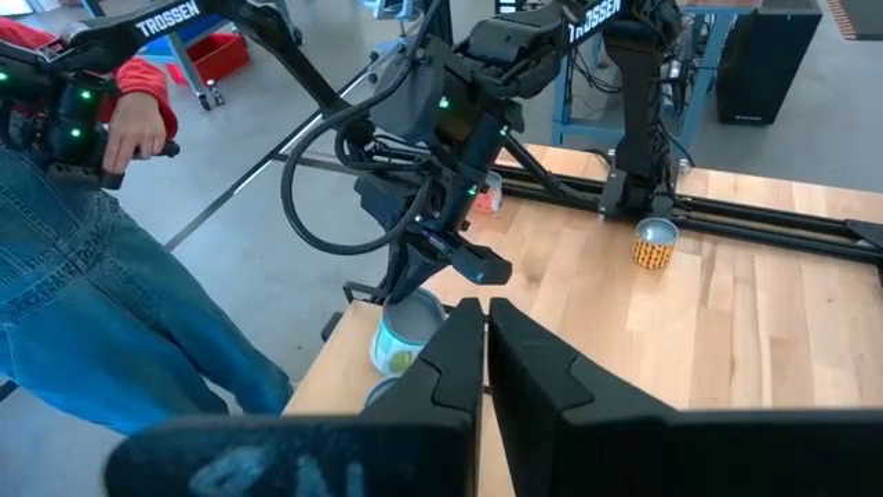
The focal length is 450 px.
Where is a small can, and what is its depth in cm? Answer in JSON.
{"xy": [657, 229], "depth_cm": 73.2}
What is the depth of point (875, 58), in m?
2.747
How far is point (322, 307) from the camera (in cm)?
180.3
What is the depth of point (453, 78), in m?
0.342
